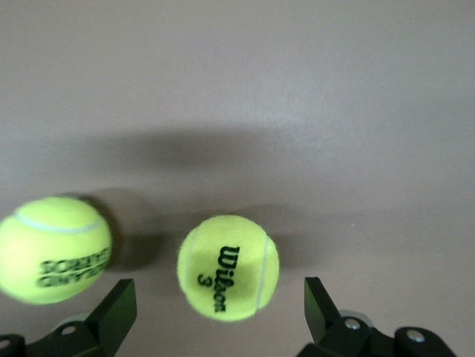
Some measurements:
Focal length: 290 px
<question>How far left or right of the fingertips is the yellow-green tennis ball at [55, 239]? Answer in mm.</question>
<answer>The lateral move that lines the hand up with the yellow-green tennis ball at [55, 239] is 104mm left.</answer>
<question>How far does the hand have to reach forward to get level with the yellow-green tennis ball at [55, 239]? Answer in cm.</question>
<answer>To be level with the yellow-green tennis ball at [55, 239], the gripper must still advance 1.7cm.</answer>
